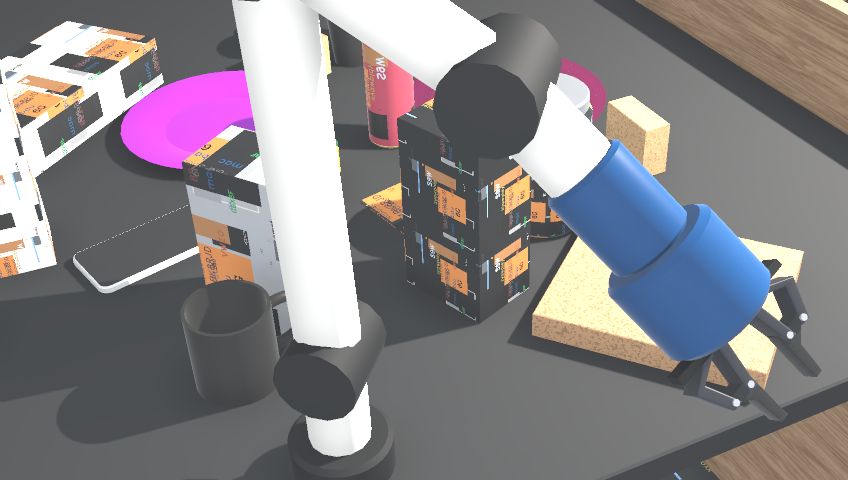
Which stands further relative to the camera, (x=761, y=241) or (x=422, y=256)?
(x=761, y=241)

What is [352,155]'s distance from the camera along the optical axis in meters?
1.219

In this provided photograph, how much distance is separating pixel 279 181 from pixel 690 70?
32.07 inches

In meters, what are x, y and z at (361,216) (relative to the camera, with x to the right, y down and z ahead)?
(-0.064, -0.024, 1.121)

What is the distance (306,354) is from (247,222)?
0.680ft

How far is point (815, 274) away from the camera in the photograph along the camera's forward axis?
3.331 ft

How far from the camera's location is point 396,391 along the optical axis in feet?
2.991

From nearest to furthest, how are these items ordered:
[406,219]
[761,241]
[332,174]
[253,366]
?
[332,174] → [253,366] → [406,219] → [761,241]

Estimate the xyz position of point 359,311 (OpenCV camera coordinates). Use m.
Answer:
(-0.046, 0.051, 0.780)

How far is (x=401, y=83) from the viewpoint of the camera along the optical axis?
1.180 meters

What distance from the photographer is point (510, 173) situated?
3.010 feet

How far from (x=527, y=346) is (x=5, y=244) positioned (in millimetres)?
504

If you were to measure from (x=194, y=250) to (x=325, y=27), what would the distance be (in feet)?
1.711

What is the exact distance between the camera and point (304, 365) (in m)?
0.746

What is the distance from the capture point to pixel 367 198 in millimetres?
1146

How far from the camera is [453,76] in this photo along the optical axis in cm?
60.7

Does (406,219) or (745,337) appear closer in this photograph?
(745,337)
